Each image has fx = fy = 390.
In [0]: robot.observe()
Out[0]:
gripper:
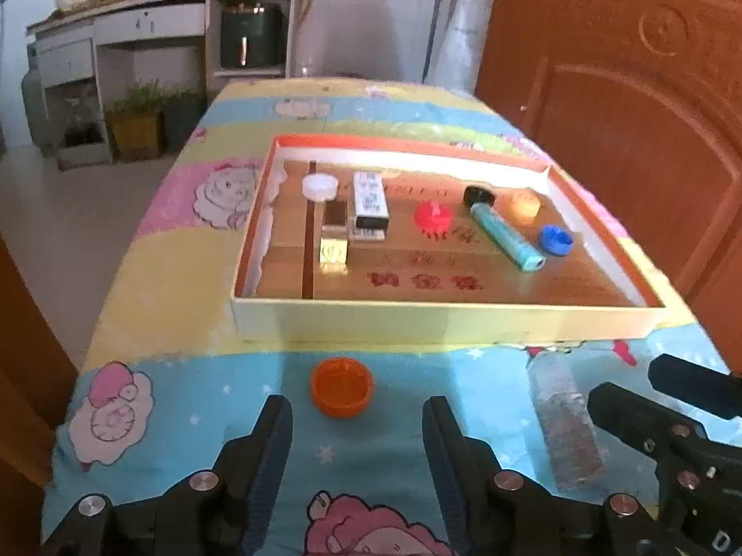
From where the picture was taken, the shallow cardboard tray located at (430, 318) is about 0.21 metres away.
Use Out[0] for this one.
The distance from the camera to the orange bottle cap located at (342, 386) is 0.19 metres.
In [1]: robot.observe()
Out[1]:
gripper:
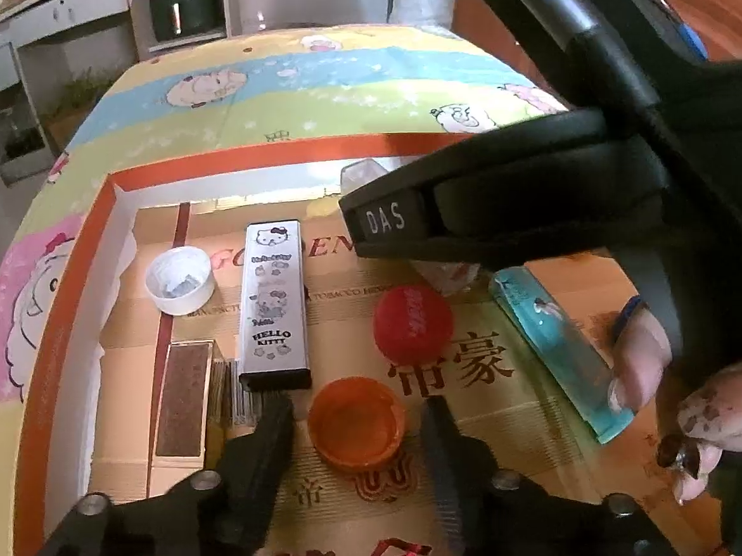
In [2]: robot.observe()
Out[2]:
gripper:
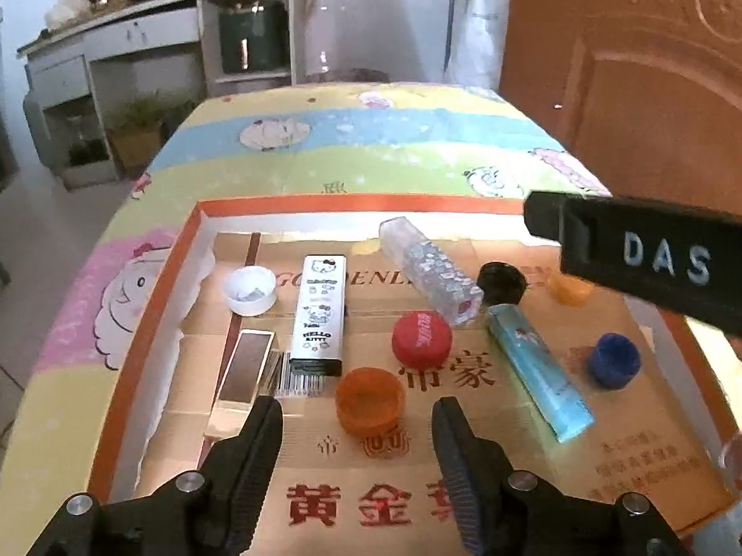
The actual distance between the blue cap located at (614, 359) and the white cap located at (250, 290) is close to 0.21 metres.
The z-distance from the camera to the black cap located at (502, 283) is 0.22 metres.
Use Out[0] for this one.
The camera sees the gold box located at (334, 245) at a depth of 0.25 metres.
